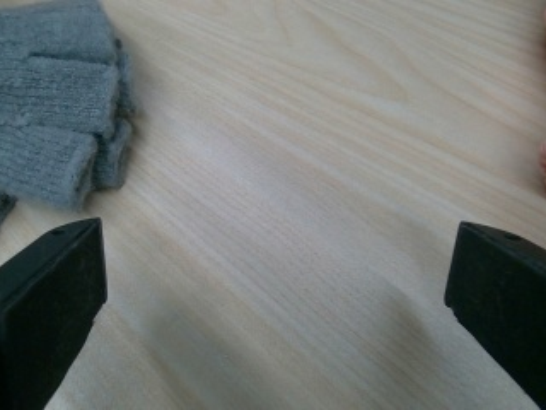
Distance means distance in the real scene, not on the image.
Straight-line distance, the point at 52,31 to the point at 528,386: 17cm.
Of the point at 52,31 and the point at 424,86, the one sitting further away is the point at 424,86.
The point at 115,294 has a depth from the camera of 11cm.
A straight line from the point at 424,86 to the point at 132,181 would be 12cm long.
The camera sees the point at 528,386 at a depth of 7cm.
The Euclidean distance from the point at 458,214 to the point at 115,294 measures 12cm.
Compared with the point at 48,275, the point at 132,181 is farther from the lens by 7cm.
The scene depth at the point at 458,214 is 13cm.
